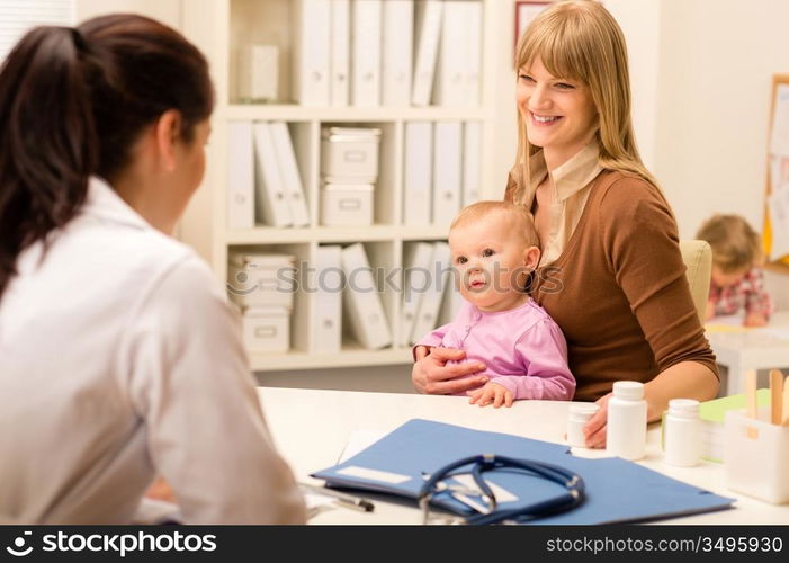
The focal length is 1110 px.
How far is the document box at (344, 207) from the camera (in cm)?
362.9
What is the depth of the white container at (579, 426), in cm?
172.1
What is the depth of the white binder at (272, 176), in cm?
352.9
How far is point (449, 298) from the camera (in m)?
3.88
